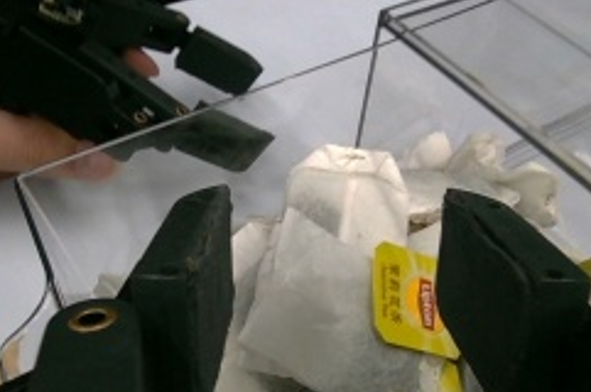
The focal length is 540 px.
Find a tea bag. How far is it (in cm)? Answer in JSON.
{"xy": [310, 331], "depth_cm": 12.7}
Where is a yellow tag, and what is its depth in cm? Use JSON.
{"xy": [410, 329], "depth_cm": 13.6}
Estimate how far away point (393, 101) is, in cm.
17.8
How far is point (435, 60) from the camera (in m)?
0.147
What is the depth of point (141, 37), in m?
0.248
